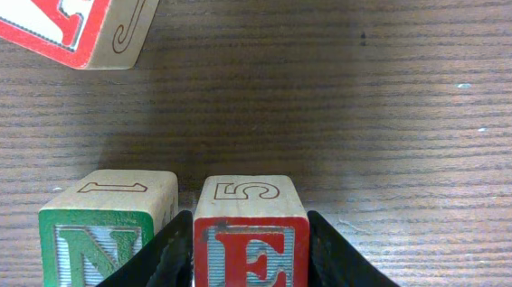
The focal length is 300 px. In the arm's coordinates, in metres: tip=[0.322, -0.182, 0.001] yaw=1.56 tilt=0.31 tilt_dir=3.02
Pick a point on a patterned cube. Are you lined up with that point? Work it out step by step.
Patterned cube: at (71, 8)
Going straight down, the gripper lands at: (242, 228)
Gap right in the image ~ -0.039 m
Gap up in the image ~ 0.063 m
Image right, in the arm's axes = (cos(yaw), sin(yaw)) = (cos(1.56), sin(1.56)) = (0.011, 1.000)
Image up, in the arm's axes = (-sin(yaw), cos(yaw)) = (-1.000, 0.011)
Move = gap right * image right + gap up * image up = -0.039 * (0.011, 1.000) + 0.063 * (-1.000, 0.011) = (-0.063, -0.038) m
Target = tip + move = (0.322, -0.182) + (-0.063, -0.038) = (0.259, -0.220) m
Distance to move = sqrt((-0.063)**2 + (-0.038)**2) = 0.074 m
Lined up (within 0.02 m)? 0.074 >= 0.02, so no
